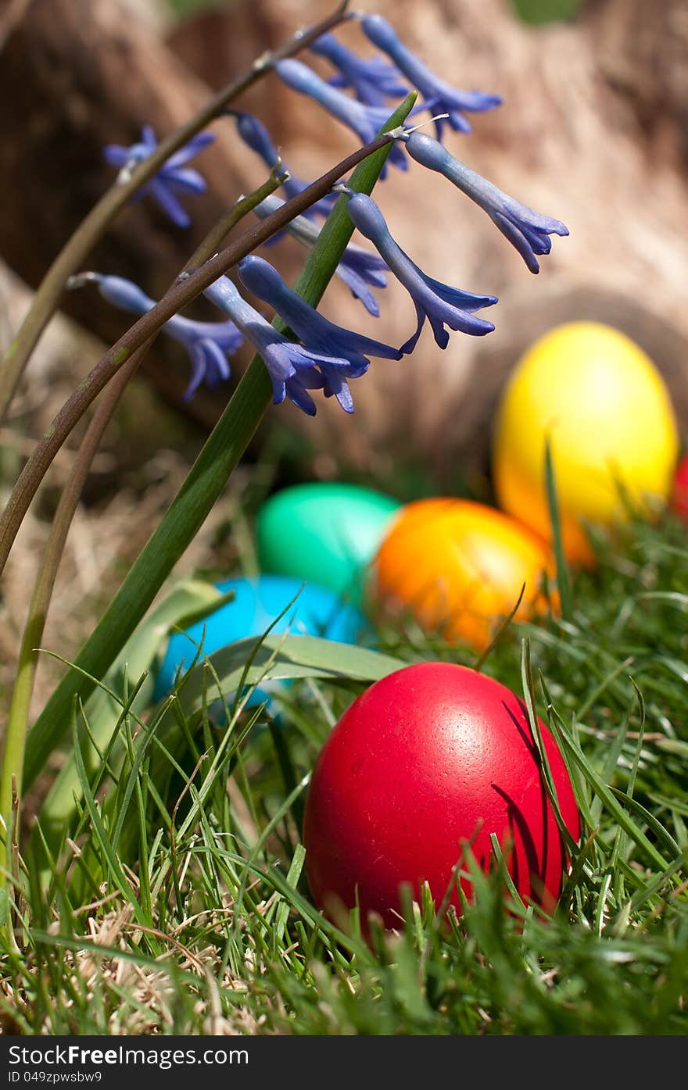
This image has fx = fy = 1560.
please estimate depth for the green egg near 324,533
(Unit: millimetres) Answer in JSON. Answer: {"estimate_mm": 423}
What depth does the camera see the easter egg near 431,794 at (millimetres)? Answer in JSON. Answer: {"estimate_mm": 255}
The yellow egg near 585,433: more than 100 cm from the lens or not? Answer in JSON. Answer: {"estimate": false}
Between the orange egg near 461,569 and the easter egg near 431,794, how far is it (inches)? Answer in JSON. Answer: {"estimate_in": 5.6}
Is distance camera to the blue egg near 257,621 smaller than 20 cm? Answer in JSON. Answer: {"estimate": false}
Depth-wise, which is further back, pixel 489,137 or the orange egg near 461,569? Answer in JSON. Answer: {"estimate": "pixel 489,137"}
